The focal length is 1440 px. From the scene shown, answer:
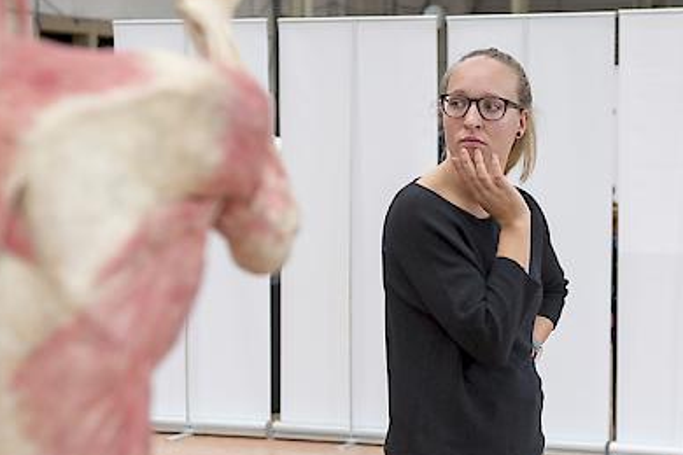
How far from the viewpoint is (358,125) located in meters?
6.47

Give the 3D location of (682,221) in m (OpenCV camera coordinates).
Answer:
(1.45, -0.03, 6.05)

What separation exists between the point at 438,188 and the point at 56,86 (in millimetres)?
1181

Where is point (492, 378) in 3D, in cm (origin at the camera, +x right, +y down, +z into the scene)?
(25, 25, 239)

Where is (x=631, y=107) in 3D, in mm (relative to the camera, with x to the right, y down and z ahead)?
(1246, -516, 6123)

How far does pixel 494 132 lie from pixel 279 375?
15.4ft

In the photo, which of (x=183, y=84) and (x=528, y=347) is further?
(x=528, y=347)

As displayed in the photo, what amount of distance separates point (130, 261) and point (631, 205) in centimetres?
506

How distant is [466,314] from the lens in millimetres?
2271

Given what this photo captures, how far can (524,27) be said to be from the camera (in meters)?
6.23

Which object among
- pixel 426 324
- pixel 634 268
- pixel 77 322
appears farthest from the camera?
pixel 634 268

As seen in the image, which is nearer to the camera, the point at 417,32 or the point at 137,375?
the point at 137,375

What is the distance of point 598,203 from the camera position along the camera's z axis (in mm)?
6153

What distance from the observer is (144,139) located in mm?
1296

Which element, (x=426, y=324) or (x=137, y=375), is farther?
(x=426, y=324)

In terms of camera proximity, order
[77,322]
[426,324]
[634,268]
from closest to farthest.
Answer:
[77,322] → [426,324] → [634,268]

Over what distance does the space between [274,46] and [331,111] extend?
4571mm

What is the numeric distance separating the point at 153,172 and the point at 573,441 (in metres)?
5.24

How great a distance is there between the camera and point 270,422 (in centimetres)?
678

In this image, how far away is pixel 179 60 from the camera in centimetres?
134

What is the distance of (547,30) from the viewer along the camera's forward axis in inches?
244

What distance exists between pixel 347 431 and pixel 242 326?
0.70 m

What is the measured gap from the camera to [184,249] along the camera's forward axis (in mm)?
1345
